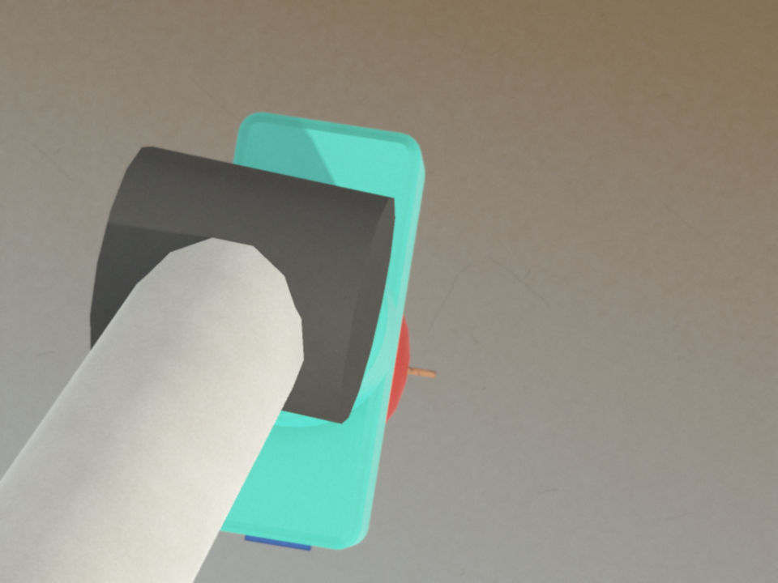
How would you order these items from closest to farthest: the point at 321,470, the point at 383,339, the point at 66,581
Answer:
the point at 66,581, the point at 383,339, the point at 321,470

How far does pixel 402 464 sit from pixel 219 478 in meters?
0.700

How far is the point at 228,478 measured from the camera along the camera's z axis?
1.387 ft

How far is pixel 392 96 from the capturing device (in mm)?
1253

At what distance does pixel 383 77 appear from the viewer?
126.1 cm

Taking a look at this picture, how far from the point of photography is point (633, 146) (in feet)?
4.063

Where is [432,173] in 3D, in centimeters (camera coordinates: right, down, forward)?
(2.5, -6.7, 122.2)

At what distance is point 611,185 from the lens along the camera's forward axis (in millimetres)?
1222

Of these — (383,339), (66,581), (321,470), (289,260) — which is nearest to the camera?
(66,581)

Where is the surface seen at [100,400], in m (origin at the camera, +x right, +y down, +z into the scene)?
(-0.056, 0.021, 0.414)

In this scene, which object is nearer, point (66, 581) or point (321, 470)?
point (66, 581)

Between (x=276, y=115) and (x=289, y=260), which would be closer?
(x=289, y=260)

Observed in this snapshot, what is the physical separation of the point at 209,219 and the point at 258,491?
0.167m

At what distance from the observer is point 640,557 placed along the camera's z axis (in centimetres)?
108.9

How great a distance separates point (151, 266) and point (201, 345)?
0.142 ft

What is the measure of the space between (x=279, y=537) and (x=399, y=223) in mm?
99

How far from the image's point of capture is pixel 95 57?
1.262m

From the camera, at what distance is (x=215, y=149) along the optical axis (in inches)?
48.29

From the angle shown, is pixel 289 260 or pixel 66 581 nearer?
pixel 66 581

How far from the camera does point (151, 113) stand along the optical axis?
1240 mm

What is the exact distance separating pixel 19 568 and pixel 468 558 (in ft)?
2.400

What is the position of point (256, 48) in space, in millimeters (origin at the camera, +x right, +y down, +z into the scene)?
(-79, -145, 1270)
